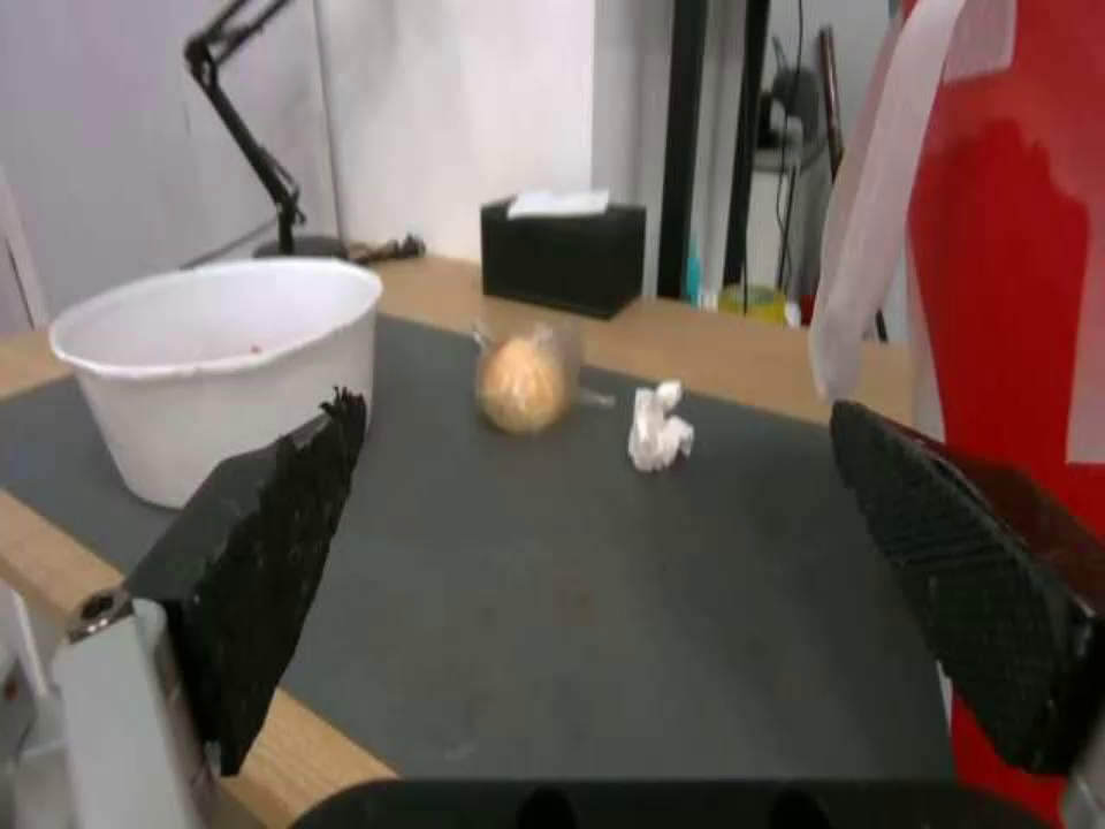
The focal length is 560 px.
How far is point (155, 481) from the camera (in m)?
0.385
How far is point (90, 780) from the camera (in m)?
0.057
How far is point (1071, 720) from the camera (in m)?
0.071
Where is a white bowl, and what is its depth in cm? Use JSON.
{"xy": [182, 370], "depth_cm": 33.8}
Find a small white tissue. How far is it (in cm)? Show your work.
Pixel: (662, 435)
Edges: (629, 434), (683, 420)
Apparent size = √((683 - 629)² + (434 - 420)²) = 56 px
Real size ≈ 4.7 cm
Distance = focal length × real size / apparent size = 560 × 4.7 / 56 = 47.0 cm
